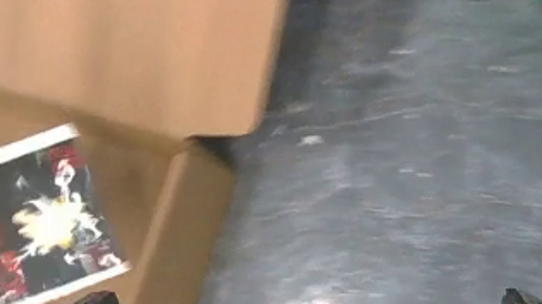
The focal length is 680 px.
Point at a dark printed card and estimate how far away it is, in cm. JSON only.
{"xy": [30, 210], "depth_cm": 39.2}
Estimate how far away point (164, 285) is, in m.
0.393
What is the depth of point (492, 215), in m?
0.373
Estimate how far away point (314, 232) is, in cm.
41.0
